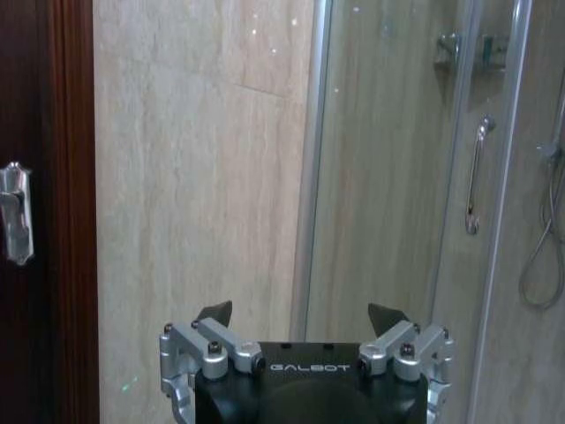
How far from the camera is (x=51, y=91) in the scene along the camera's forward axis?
0.493 metres

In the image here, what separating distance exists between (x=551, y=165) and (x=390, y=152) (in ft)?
2.827

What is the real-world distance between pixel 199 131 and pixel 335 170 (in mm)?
351

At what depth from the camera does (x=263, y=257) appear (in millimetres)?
790

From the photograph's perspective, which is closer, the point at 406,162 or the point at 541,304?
the point at 406,162

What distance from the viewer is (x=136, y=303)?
2.014 feet

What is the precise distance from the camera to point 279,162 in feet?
2.566

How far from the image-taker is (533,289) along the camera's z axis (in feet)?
3.700

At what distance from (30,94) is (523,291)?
1623mm

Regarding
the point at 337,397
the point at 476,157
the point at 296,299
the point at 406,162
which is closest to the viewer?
the point at 337,397

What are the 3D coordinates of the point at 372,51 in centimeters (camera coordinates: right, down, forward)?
(20.1, -29.0, 67.4)

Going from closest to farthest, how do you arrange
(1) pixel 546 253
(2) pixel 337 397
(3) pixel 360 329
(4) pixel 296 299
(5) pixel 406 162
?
(2) pixel 337 397, (5) pixel 406 162, (3) pixel 360 329, (4) pixel 296 299, (1) pixel 546 253

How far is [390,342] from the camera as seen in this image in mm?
130

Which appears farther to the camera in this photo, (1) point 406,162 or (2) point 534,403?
(2) point 534,403

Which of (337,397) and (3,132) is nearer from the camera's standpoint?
(337,397)

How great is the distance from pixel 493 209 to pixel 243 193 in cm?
53.0

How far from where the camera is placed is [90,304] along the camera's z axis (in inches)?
21.53

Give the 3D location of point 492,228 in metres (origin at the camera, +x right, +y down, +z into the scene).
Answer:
(0.368, 0.017, 0.511)

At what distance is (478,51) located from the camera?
1.655ft

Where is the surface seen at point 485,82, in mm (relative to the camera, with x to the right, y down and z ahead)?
(350, -176, 503)

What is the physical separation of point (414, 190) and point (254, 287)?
17.45 inches

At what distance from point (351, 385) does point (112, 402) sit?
27.04 inches

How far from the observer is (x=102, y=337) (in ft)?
1.918
